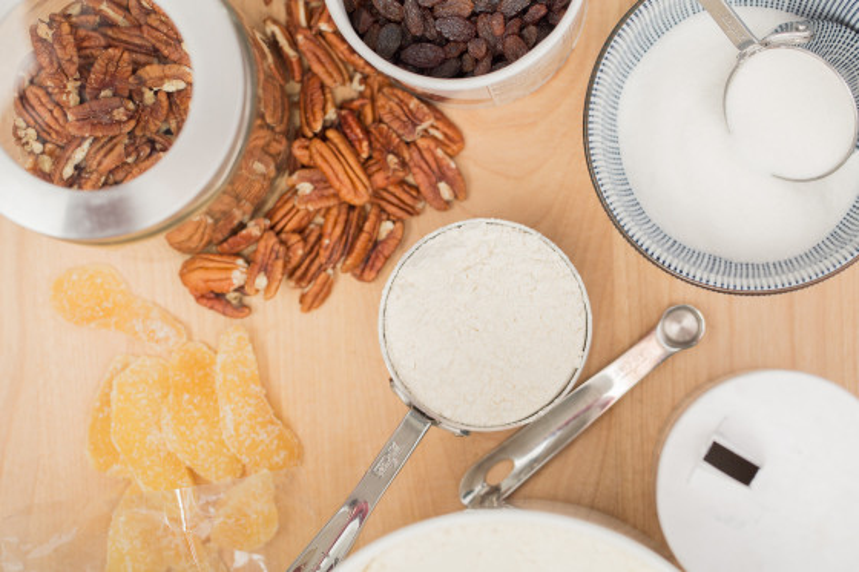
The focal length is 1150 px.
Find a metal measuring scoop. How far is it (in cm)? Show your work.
Location: (579, 410)
Endpoints: (462, 502), (698, 312)
Span in pixels = √((698 − 462)² + (502 − 312)²) = 303 px
Real span ≈ 12.6 cm
Depth = focal length × real span / span in pixels = 1150 × 12.6 / 303 = 47.8 cm
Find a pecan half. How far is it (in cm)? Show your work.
Location: (434, 174)
Endpoints: (416, 141), (450, 206)
Span in pixels = √((450 − 416)² + (206 − 141)²) = 73 px
Real span ≈ 3.1 cm
Depth = focal length × real span / span in pixels = 1150 × 3.1 / 73 = 48.8 cm
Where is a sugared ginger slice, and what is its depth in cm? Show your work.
Location: (250, 408)
Endpoints: (223, 333), (273, 470)
Span in pixels = √((273 − 223)² + (470 − 333)²) = 146 px
Real span ≈ 6.3 cm
Depth = focal length × real span / span in pixels = 1150 × 6.3 / 146 = 49.6 cm
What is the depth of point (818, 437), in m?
0.476
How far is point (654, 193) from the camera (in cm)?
47.1
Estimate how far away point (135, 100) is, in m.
0.460
